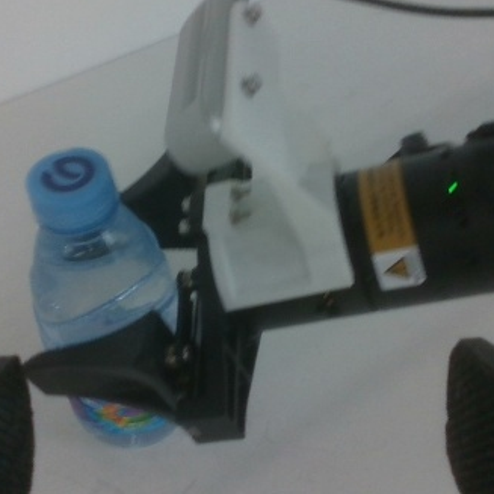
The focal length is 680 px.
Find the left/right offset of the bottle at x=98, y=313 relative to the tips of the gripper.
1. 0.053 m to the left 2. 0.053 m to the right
1
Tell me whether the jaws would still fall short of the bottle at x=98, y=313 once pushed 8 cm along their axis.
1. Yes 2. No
1
